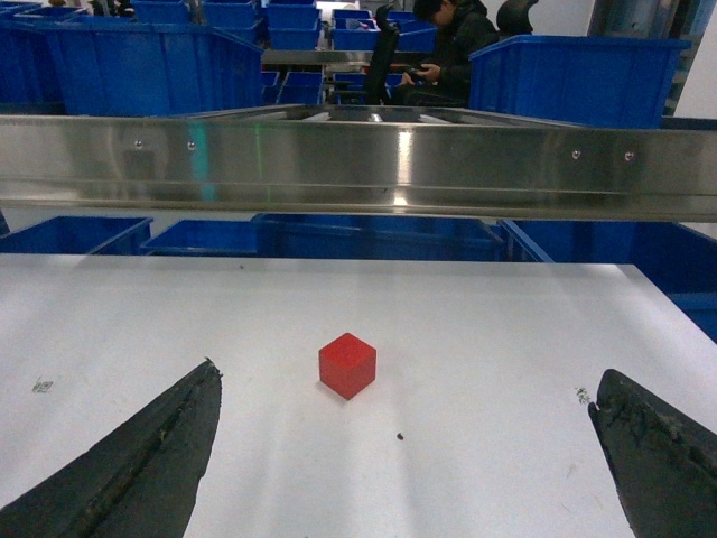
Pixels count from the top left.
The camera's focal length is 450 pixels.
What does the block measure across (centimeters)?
5.2
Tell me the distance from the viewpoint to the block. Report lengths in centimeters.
36.2
